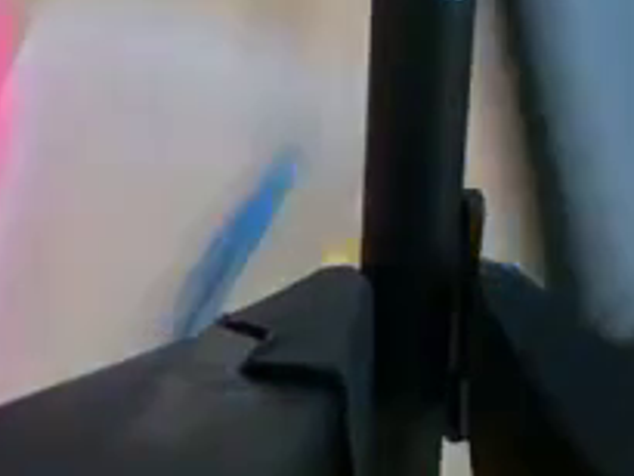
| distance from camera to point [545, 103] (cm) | 37 |
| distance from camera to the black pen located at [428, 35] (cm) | 9 |
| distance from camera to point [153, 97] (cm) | 31 |
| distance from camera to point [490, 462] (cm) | 8 |
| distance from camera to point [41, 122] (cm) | 29 |
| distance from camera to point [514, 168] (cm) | 36 |
